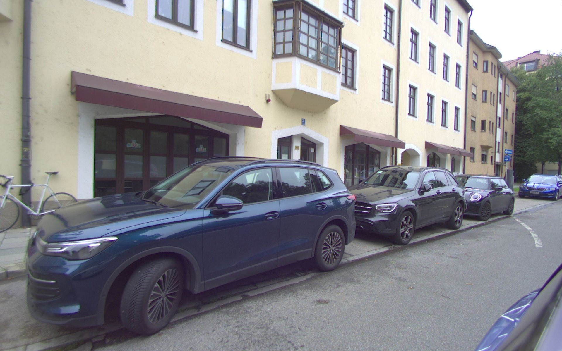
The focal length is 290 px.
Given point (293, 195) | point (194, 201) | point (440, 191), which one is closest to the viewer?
point (194, 201)

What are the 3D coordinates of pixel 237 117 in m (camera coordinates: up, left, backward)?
(1.55, 1.16, -8.49)

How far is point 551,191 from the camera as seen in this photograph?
16.7 meters

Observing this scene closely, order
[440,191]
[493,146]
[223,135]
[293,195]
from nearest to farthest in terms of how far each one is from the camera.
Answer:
[293,195] → [440,191] → [223,135] → [493,146]

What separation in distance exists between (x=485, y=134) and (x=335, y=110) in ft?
76.1

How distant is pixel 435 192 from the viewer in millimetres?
6948

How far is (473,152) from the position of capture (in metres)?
23.5

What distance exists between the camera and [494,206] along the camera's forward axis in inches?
380

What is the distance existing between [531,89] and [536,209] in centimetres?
4401

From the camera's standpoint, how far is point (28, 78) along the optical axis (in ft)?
19.2

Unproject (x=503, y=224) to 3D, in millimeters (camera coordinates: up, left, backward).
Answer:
(-1470, -6564, -8425)

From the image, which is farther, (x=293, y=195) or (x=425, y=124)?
(x=425, y=124)

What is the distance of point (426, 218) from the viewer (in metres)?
6.61

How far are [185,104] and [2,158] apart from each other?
3.80 metres

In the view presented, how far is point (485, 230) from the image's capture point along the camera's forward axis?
24.8ft

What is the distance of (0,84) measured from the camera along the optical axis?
572cm

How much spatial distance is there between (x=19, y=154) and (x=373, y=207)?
289 inches

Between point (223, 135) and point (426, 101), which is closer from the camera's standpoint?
point (223, 135)

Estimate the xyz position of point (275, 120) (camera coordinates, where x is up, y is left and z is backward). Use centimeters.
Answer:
(182, 6, -1053)

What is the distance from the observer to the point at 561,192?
664 inches

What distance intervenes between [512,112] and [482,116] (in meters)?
12.8

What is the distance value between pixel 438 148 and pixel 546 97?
1054 inches

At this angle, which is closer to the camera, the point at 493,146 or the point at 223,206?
the point at 223,206
